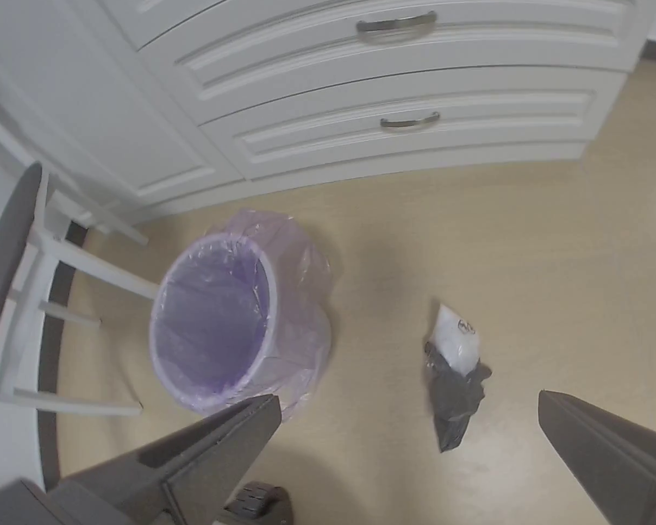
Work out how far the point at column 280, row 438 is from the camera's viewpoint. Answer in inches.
20.1 inches or so.
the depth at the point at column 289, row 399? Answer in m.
Approximately 0.356 meters.
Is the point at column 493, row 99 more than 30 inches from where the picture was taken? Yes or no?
no
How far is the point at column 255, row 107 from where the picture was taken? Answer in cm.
Estimated at 47.2 centimeters.
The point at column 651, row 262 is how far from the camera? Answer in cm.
I'd say 32.7 centimeters.
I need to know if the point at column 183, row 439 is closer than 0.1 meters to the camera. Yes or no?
yes
